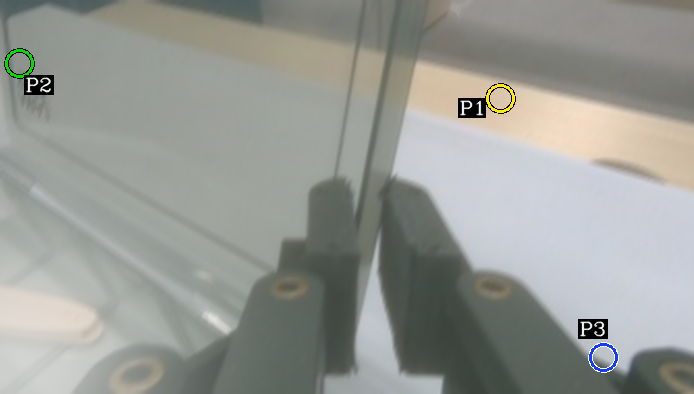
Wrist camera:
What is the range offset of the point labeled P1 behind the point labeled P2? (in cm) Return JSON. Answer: {"value_cm": 12.8}
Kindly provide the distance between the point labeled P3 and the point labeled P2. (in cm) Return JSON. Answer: {"value_cm": 25.2}
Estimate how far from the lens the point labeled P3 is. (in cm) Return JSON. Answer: {"value_cm": 15.3}
